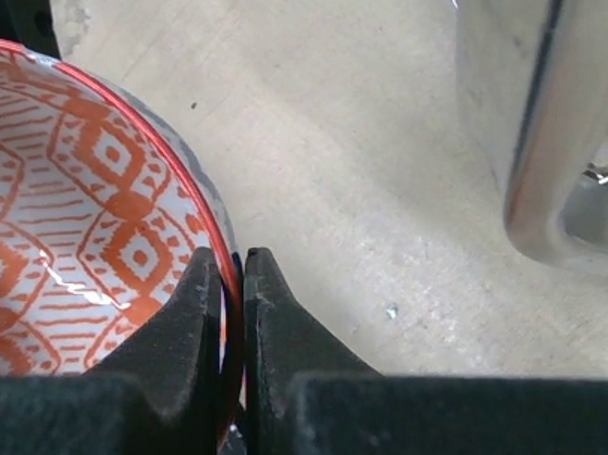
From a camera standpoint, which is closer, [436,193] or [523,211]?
[523,211]

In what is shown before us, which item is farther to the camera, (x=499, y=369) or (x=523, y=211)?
(x=499, y=369)

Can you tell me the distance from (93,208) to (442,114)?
160 mm

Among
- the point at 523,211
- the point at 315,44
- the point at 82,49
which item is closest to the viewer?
the point at 523,211

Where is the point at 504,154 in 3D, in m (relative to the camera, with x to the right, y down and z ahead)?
(0.023, -0.009, 0.077)

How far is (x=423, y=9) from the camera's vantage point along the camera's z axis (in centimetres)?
28.2

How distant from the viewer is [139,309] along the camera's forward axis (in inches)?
6.53

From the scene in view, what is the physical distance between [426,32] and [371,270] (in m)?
0.106

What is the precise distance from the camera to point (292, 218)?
0.320 meters

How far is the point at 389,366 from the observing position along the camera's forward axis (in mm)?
279

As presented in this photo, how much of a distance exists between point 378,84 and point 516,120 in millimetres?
234

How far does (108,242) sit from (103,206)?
0.39 inches

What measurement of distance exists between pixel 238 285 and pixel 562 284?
0.155 meters

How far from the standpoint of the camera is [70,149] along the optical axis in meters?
0.158

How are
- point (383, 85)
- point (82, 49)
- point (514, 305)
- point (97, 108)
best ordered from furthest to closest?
point (82, 49)
point (383, 85)
point (514, 305)
point (97, 108)

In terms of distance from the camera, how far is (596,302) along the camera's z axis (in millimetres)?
230

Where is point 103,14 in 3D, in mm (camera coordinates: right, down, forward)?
(-145, -155, 450)

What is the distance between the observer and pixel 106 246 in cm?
17.0

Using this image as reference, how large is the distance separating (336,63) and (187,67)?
114mm

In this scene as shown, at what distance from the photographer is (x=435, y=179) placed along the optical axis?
0.892 ft

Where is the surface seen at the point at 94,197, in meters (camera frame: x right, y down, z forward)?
(-0.055, -0.008, 0.165)

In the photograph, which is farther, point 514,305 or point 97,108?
point 514,305

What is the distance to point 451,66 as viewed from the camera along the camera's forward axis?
10.69 inches
